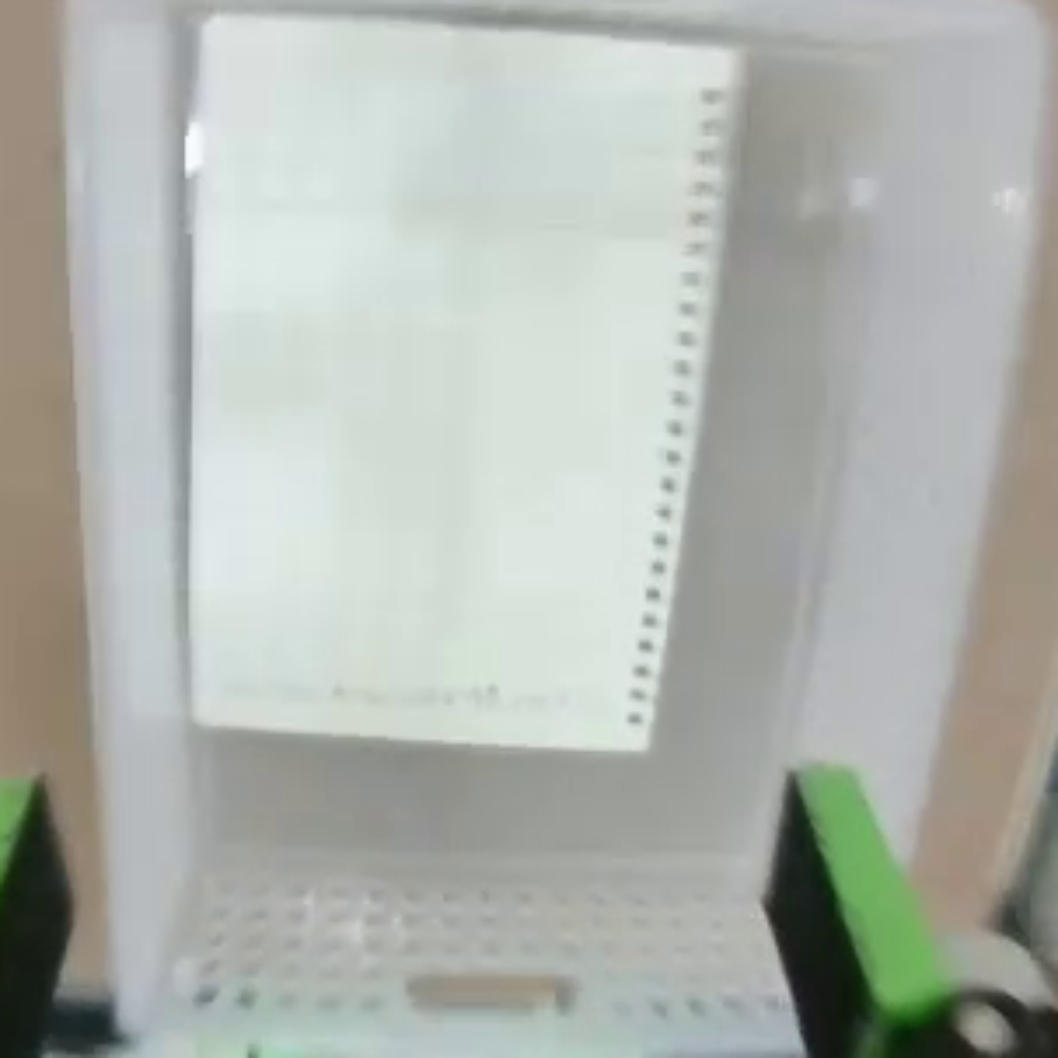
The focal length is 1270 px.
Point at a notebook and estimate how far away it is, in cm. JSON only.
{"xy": [455, 221], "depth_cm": 33.2}
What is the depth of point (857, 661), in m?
0.346
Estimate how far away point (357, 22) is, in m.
0.313
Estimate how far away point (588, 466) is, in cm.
35.4
